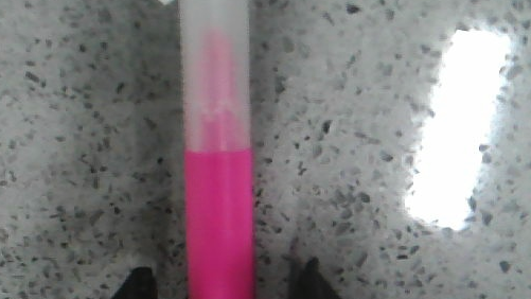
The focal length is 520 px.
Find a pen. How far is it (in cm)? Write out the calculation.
Pixel: (222, 232)
Edge pixels: (185, 207), (252, 206)
Apparent size = sqrt((252 - 185)**2 + (207 - 206)**2) = 67 px
Physical size ~ 1.5 cm
Depth = focal length * physical size / apparent size = 520 * 1.5 / 67 = 11.6 cm
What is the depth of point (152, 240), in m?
0.132
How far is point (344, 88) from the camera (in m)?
0.119
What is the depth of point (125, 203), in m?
0.132
